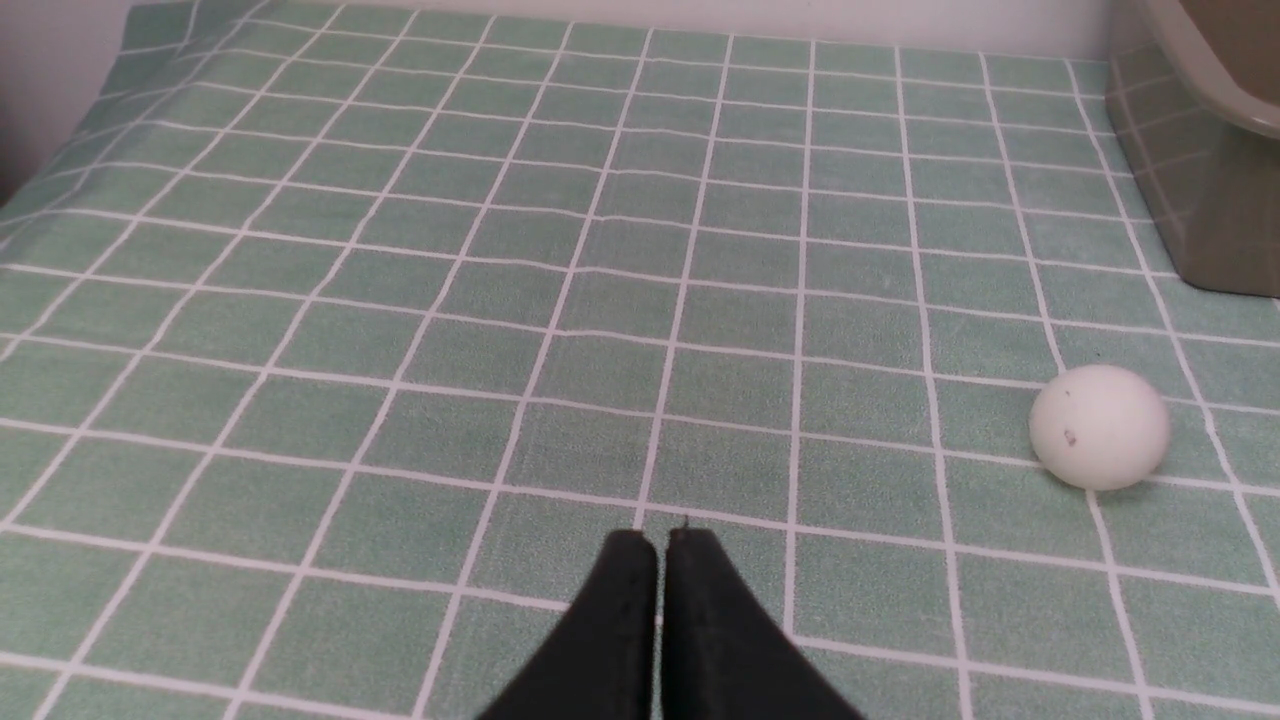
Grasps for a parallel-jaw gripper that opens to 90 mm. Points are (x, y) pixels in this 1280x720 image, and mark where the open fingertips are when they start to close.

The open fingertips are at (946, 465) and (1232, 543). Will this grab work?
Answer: No

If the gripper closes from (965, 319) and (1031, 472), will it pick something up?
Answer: No

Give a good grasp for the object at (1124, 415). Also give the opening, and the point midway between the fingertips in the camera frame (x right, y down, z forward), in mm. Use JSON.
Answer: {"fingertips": [[994, 402], [1185, 496]], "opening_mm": 63, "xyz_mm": [146, 25, 300]}

